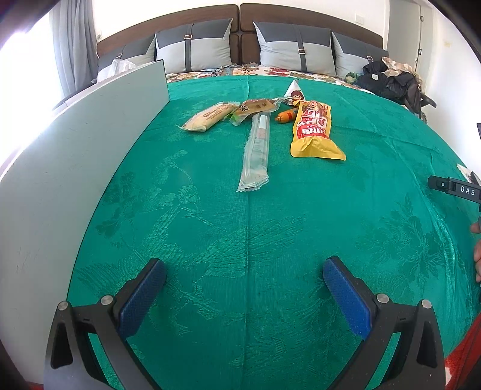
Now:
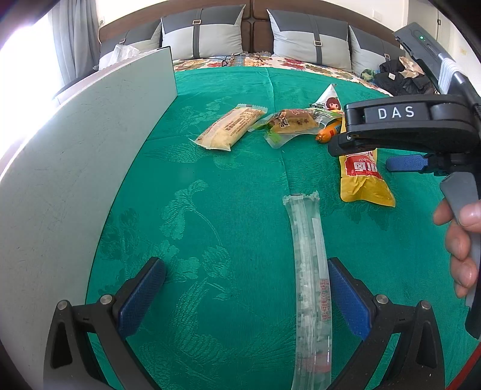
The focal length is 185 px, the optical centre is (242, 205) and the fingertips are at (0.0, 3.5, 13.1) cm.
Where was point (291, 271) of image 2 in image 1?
[243, 196]
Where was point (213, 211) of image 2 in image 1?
[189, 167]
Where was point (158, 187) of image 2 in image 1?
[151, 157]
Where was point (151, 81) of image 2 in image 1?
[147, 87]
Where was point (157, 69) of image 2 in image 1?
[152, 78]
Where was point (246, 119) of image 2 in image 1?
[221, 109]
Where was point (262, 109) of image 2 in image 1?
[235, 103]
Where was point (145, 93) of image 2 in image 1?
[143, 95]
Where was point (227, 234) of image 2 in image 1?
[198, 178]
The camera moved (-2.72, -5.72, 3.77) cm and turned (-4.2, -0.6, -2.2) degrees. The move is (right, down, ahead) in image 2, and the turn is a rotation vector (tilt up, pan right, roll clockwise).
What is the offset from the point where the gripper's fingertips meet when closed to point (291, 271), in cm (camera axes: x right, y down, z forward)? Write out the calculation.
In image 1: (243, 196)
Lens distortion: small
Corrected for the turn = (243, 196) rotated by (4.2, 0.6, 2.2) degrees = (246, 182)
Disparity in y = 182 - 271 = -89 px
Pixels from centre = 182 - 205 = -23 px
Depth = (focal length * move down - pixels from centre * move ahead) / disparity = (185 * (-5.72) - (-23) * 3.77) / (-89) = (-1058.2 - (-86.71)) / (-89) = -971.49 / (-89) = 10.9 cm
Right of the camera ≈ 3.0 cm
Down from the camera ≈ 4.1 cm
From the fingertips = (right, down, depth) - fingertips = (3.0, 4.1, 10.9) - (0.0, 3.5, 13.1) = (3.0, 0.6, -2.2) cm
Between the fingers? maybe
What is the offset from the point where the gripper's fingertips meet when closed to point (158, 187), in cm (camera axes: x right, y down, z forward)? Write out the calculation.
In image 1: (151, 157)
Lens distortion: too large to triangulate
Depth ≈ 14.7 cm
Right of the camera ≈ -7.3 cm
Down from the camera ≈ -1.6 cm
From the fingertips = (right, down, depth) - fingertips = (-7.3, -1.6, 14.7) - (0.0, 3.5, 13.1) = (-7.3, -5.1, 1.6) cm
Between the fingers? no
